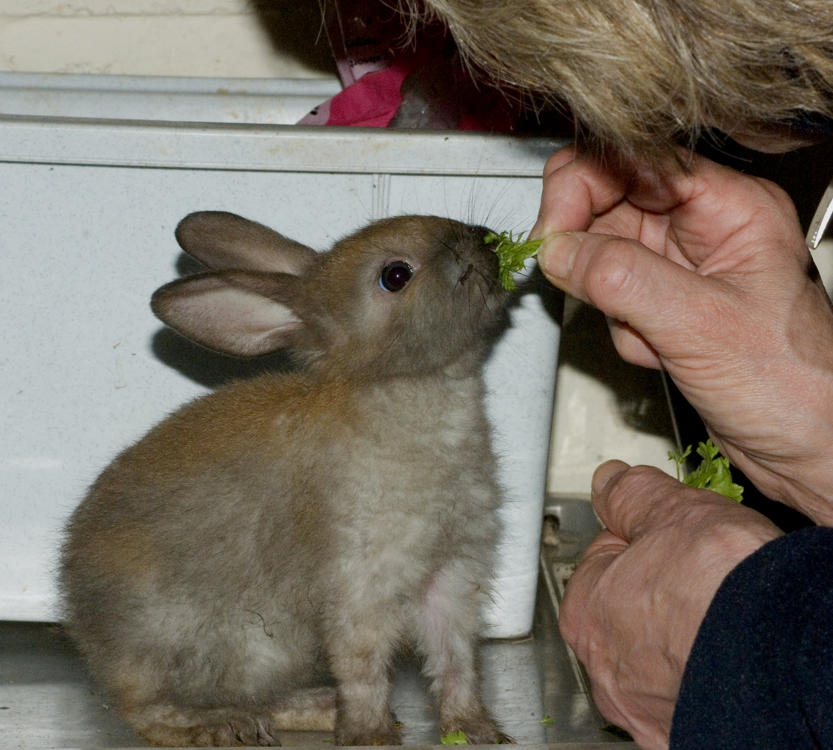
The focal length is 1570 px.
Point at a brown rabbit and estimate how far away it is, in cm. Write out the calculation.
Position in the image: (302, 495)
Edges: (211, 741), (411, 216)
Size in the image = sqrt((411 - 211)**2 + (741 - 216)**2) = 562 px
Actual size ~ 20.8 cm
Depth = focal length * actual size / size in the image = 1570 * 20.8 / 562 = 58.1 cm
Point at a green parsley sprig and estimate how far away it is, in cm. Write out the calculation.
Position in the image: (709, 471)
Edges: (669, 451), (742, 495)
Size in the image = sqrt((742 - 669)**2 + (495 - 451)**2) = 85 px
Actual size ~ 3.3 cm
Depth = focal length * actual size / size in the image = 1570 * 3.3 / 85 = 61.0 cm
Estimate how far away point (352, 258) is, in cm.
59.2
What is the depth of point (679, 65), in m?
0.457
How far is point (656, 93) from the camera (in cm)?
46.6
